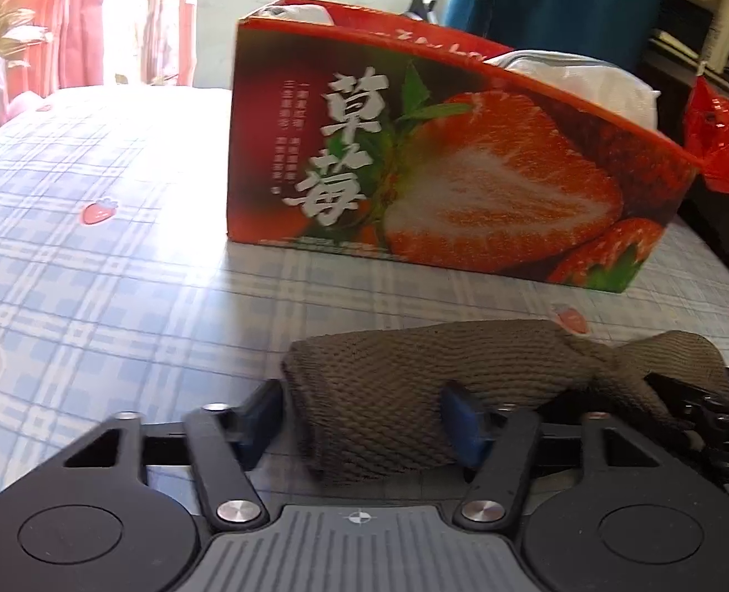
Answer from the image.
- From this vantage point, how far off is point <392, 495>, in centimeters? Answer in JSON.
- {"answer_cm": 15}
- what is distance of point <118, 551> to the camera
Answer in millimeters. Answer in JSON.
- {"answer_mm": 45}
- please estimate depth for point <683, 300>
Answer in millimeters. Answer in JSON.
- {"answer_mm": 323}
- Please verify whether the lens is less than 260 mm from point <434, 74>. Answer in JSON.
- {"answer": true}
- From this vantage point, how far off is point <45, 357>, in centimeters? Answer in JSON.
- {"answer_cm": 15}
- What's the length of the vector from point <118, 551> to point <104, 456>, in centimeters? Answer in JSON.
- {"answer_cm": 4}
